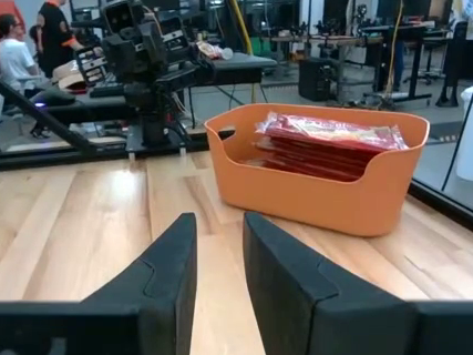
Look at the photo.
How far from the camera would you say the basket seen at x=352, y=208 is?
0.417 m

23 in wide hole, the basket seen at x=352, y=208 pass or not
Yes

